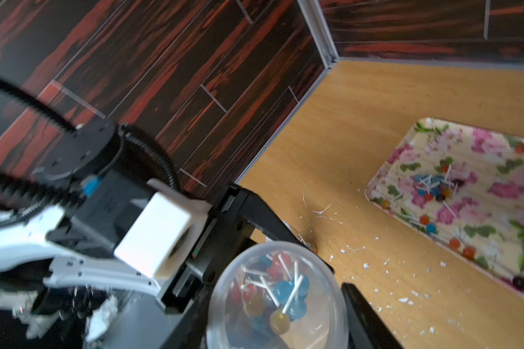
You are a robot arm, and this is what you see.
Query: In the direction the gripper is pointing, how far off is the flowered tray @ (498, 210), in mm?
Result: approximately 217 mm
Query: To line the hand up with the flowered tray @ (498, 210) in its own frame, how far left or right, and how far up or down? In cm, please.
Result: 34.7 cm right; 10.9 cm down
